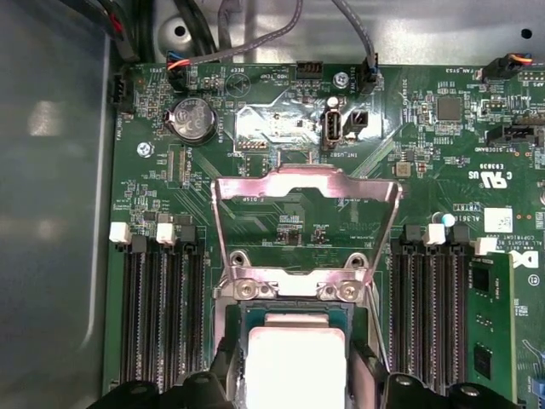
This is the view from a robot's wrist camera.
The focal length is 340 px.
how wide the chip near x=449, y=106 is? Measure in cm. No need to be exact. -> About 1 cm, judging by the image.
